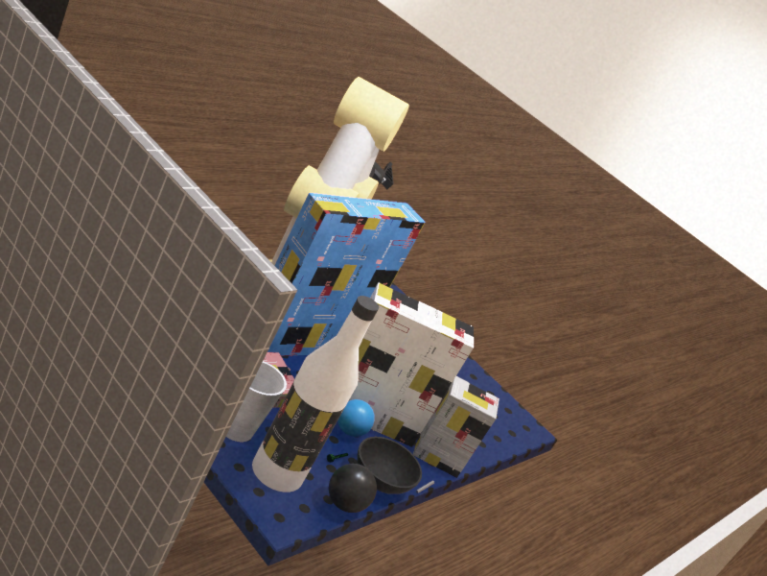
Input: I want to know how far the bowl at pixel [389, 465] is from the camera. Measure in centimetres.
Output: 144
Input: depth from camera for the box at pixel [408, 363]
Measure in centimetres.
Output: 144
Input: At what distance from the camera does the ball at pixel [357, 418] appear? Measure in centimetres.
Output: 143
Input: How far away does point [312, 230] sit from the point where this was shot? Measure in centimetres.
Output: 143
Input: Guess how far point [400, 463] is from the lens. Measure in centimetres.
Output: 144
Input: Which one's nearer, point [452, 301] or point [372, 385]?
Output: point [372, 385]
Input: Find out if point [453, 298] is farther than 200 centimetres from the camera
Output: Yes.
Input: Along the viewing direction, how far away is point [522, 348]? Measure in centimetres.
Output: 350
